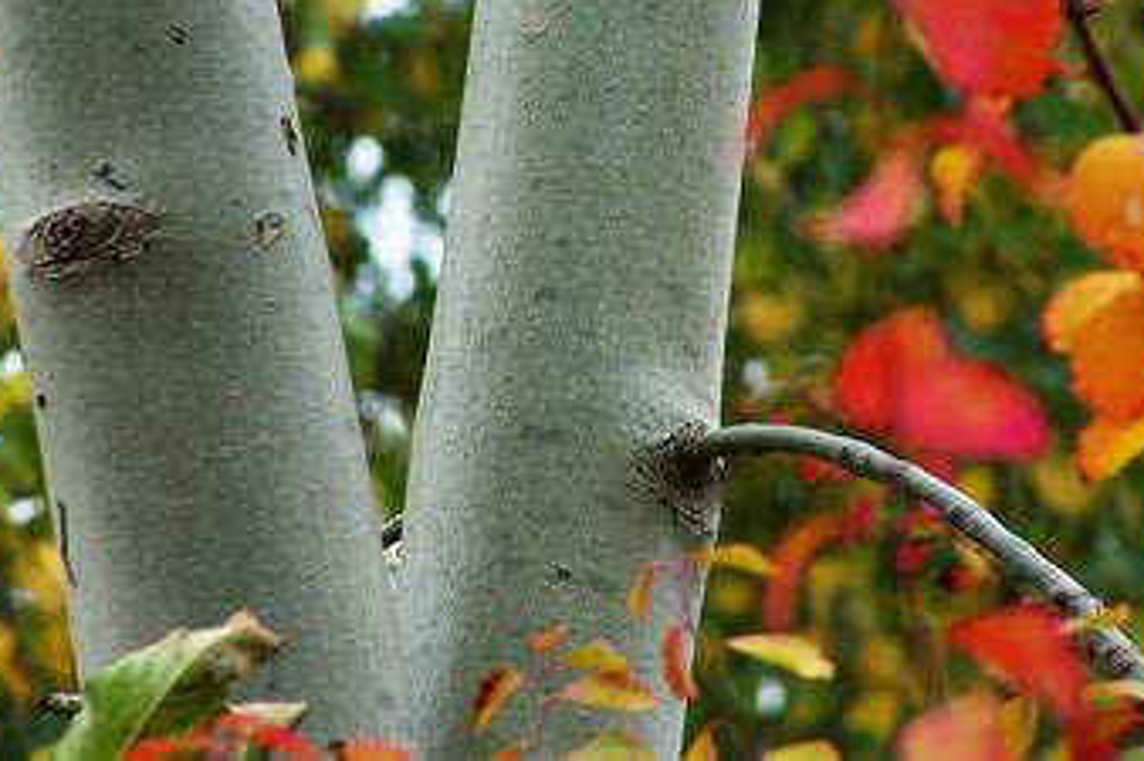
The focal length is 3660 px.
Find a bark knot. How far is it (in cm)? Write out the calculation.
Position in the image: (86, 238)
Endpoints: (18, 251), (157, 221)
Size in pixels = √((157 - 18)² + (251 - 221)²) = 142 px
Real size ≈ 4.0 cm
Distance = focal length · real size / size in pixels = 3660 · 4.0 / 142 = 103.1 cm
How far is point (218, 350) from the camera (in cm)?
103.8
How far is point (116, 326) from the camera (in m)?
1.04
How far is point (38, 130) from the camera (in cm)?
105.3
